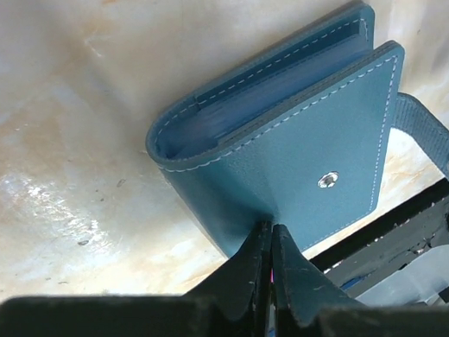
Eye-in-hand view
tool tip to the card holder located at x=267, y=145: 55 millimeters
